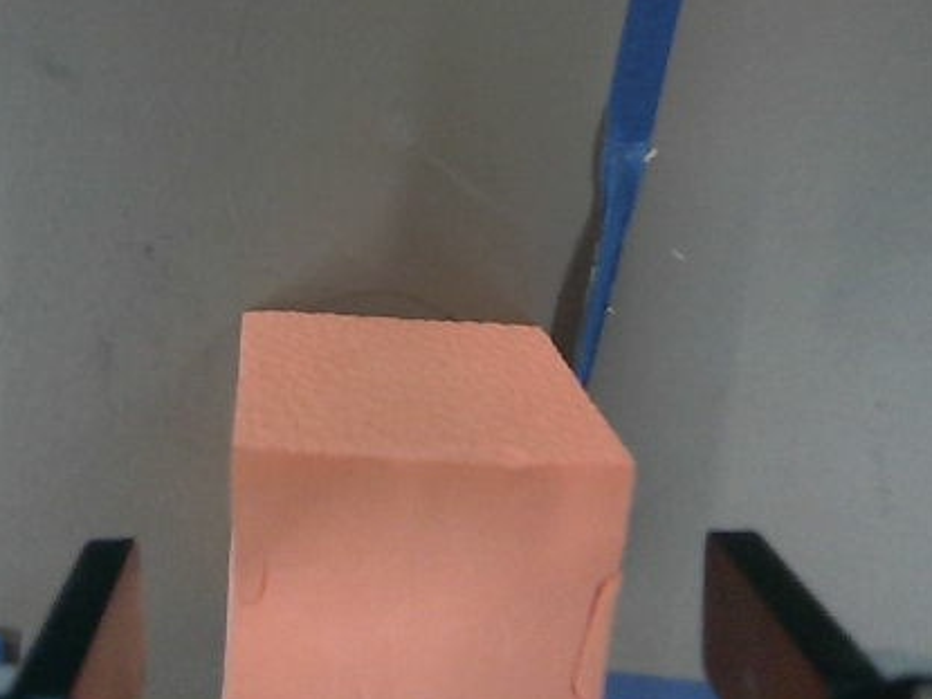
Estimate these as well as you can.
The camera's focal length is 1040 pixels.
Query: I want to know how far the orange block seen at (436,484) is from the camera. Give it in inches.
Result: Approximately 5.9 inches
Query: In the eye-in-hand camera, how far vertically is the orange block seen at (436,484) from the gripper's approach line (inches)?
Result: 0.7 inches up
